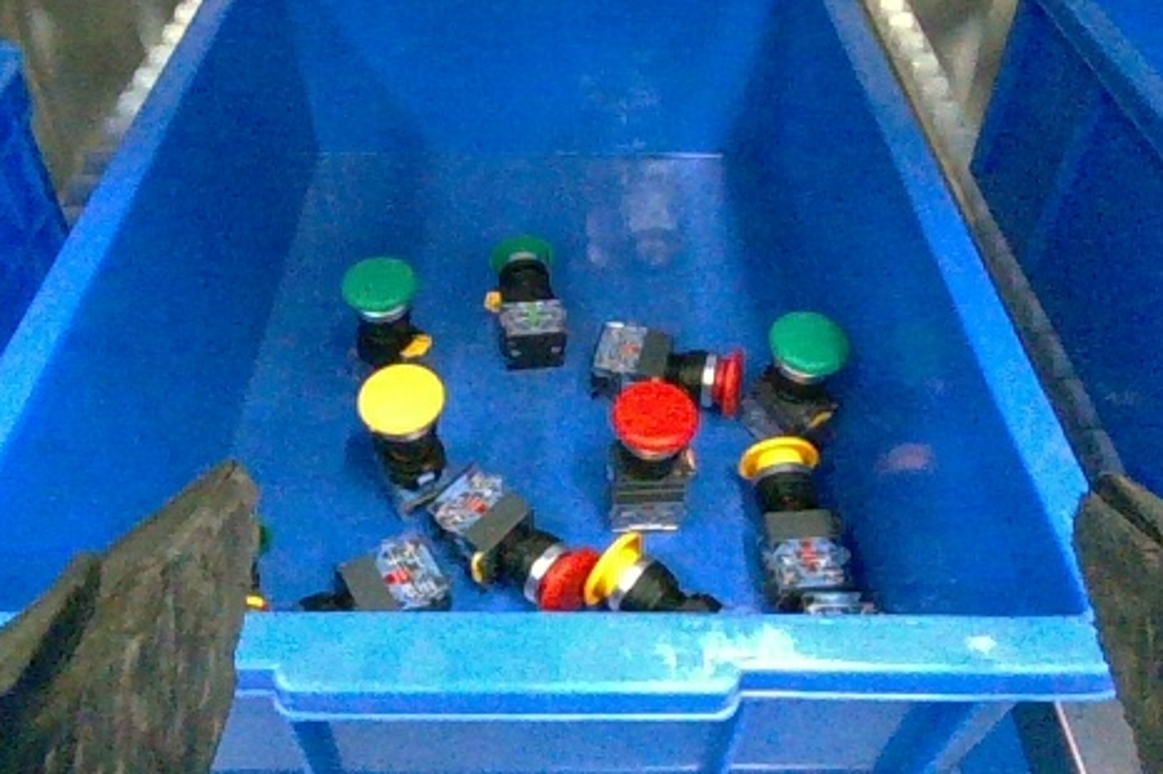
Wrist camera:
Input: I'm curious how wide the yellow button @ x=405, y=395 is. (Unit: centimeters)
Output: My estimate is 4 cm.
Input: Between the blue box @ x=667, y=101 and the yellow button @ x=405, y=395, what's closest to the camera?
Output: Going with the yellow button.
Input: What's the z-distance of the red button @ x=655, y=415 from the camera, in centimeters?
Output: 45 cm from the camera.
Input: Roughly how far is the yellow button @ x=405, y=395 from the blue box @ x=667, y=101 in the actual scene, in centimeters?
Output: Close to 35 cm.
